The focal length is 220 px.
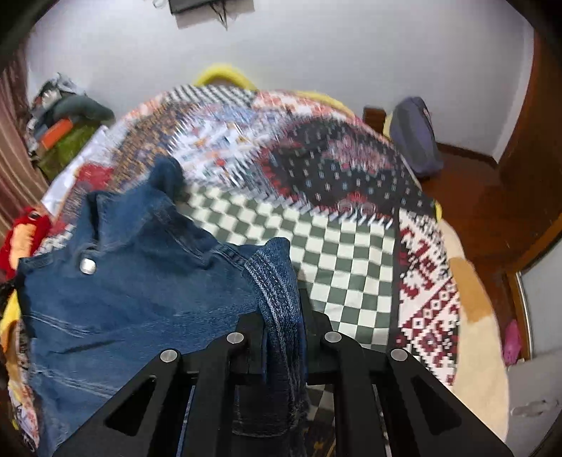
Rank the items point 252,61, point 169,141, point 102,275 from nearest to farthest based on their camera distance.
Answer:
point 102,275 < point 169,141 < point 252,61

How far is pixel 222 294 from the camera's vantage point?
0.560 feet

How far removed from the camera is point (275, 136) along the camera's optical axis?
1.067ft

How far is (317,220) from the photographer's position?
0.722ft

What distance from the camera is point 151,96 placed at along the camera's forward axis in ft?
3.338

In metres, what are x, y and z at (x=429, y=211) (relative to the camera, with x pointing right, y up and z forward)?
(0.181, 0.022, 0.221)

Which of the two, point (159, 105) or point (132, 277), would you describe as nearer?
point (132, 277)

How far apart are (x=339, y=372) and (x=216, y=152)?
0.290 metres

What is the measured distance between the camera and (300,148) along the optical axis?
0.295 m

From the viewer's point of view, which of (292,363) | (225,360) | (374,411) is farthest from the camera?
(292,363)

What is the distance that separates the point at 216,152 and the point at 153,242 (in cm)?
16.3

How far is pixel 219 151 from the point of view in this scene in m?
0.285

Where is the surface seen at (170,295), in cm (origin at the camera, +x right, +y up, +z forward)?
(-9.4, -5.7, 16.3)

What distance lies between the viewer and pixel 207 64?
35.77 inches

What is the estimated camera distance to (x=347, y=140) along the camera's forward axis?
31.2 centimetres

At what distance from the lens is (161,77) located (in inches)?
36.51

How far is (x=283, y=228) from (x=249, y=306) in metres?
0.086

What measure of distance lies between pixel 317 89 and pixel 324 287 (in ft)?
3.971

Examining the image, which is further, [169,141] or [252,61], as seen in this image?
[252,61]

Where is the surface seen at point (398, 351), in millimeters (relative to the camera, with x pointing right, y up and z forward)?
(43, -45, 62)

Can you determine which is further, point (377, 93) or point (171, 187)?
point (377, 93)

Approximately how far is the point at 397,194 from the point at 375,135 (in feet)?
0.699

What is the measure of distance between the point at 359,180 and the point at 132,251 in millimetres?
261
